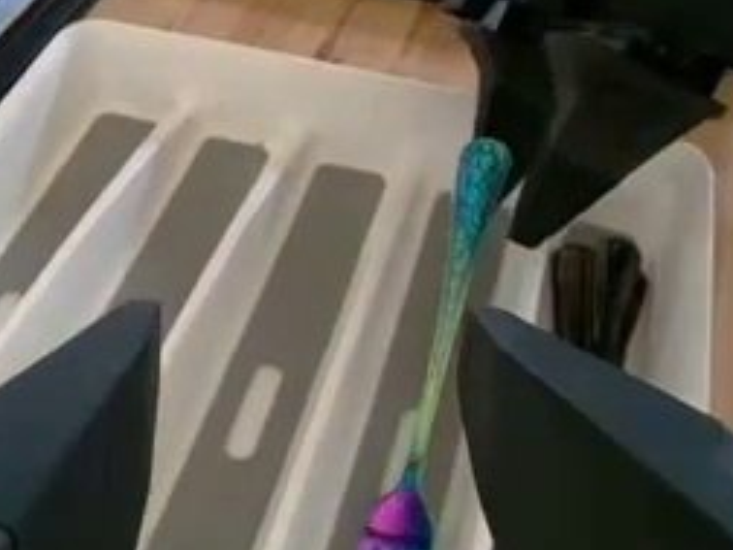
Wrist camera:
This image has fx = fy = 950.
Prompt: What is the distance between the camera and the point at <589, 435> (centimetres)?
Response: 7.9 centimetres

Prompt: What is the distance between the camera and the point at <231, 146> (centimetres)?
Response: 47.2 centimetres

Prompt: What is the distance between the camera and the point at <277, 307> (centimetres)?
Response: 40.9 centimetres

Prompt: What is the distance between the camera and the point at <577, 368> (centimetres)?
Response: 9.0 centimetres

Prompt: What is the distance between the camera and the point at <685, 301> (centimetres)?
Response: 39.8 centimetres

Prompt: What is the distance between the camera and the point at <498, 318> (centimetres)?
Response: 10.3 centimetres

